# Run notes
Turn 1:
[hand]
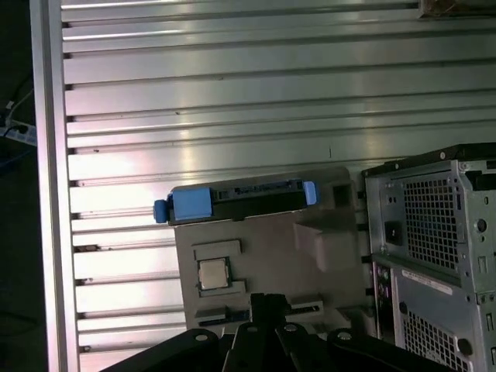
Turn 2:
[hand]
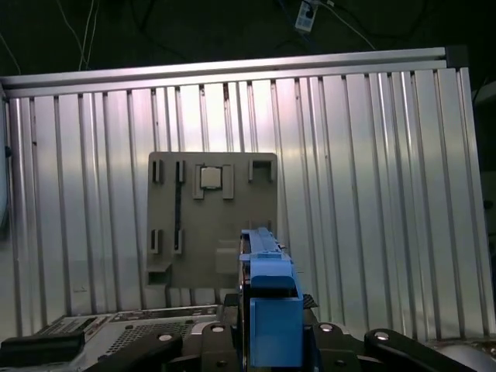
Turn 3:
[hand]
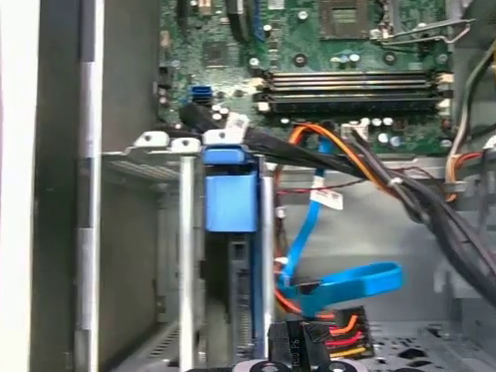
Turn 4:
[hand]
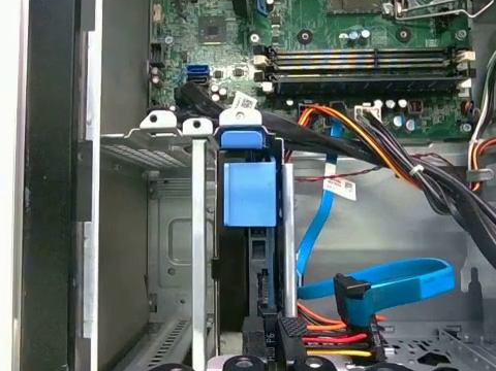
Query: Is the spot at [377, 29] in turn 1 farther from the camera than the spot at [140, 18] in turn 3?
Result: Yes.
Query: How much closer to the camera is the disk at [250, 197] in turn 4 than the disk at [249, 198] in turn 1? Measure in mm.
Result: 54 mm.
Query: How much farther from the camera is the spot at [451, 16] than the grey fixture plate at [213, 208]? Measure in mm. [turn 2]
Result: 903 mm.
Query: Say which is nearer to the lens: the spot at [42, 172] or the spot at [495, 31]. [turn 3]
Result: The spot at [42, 172].
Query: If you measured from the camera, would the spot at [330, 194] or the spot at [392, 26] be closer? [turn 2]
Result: The spot at [330, 194].
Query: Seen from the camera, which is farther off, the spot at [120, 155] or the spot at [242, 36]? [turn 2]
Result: The spot at [242, 36].
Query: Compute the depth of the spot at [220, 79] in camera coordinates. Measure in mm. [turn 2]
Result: 510 mm.
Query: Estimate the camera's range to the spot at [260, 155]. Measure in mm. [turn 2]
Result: 499 mm.
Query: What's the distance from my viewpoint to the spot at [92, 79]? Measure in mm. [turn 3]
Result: 186 mm.
